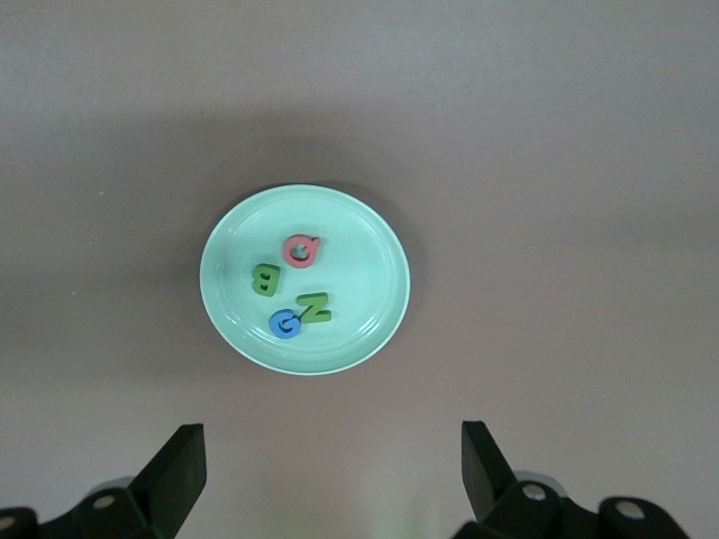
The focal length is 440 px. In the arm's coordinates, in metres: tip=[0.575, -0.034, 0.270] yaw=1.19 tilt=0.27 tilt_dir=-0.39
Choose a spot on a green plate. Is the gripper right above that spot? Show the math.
Green plate: at (305, 279)
Spot straight below the gripper: (348, 228)
Error right in the image ≈ -0.044 m
Error up in the image ≈ -0.052 m
Image right, in the arm's axes = (cos(yaw), sin(yaw)) = (cos(1.19), sin(1.19)) = (0.372, 0.928)
Image up, in the arm's axes = (-sin(yaw), cos(yaw)) = (-0.928, 0.372)
Move = error right · image right + error up · image up = -0.044 · (0.372, 0.928) + (-0.052) · (-0.928, 0.372) = (0.032, -0.060) m
Target = tip + move = (0.575, -0.034) + (0.032, -0.060) = (0.607, -0.094) m
Distance to move = √(0.032² + (-0.060)²) = 0.068 m
Lined up (within 0.02 m)? 0.068 ≥ 0.02, so no
